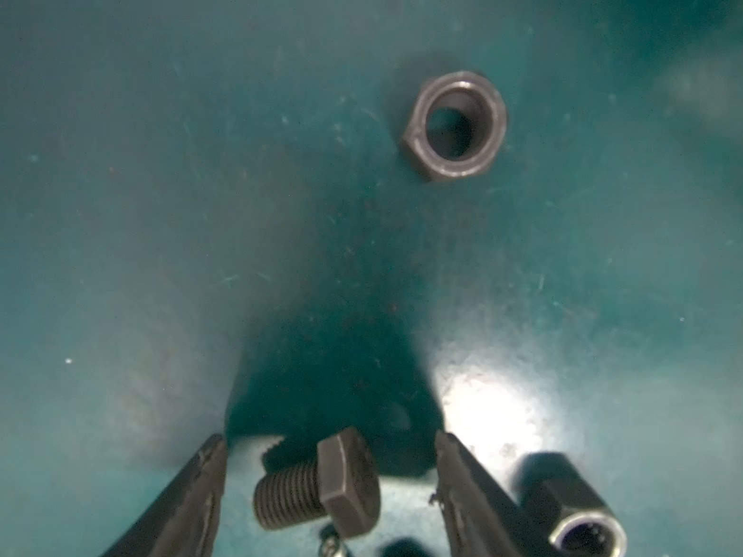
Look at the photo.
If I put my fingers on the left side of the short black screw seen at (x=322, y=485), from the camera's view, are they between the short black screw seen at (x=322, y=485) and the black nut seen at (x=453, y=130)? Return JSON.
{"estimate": "no"}
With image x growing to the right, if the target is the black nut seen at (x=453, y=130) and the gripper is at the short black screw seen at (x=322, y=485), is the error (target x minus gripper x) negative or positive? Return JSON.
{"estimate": "positive"}
